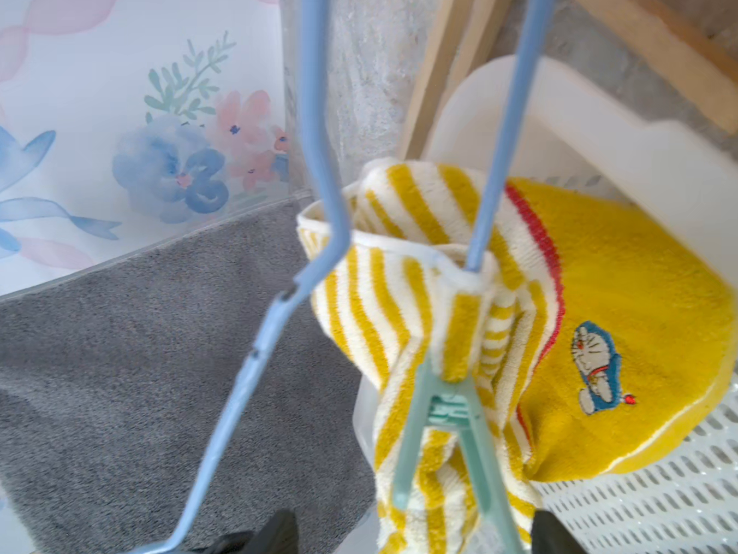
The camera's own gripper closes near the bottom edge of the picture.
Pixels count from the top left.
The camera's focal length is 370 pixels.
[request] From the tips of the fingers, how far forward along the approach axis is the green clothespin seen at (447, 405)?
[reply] About 0.029m.
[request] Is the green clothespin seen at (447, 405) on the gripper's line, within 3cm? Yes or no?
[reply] Yes.
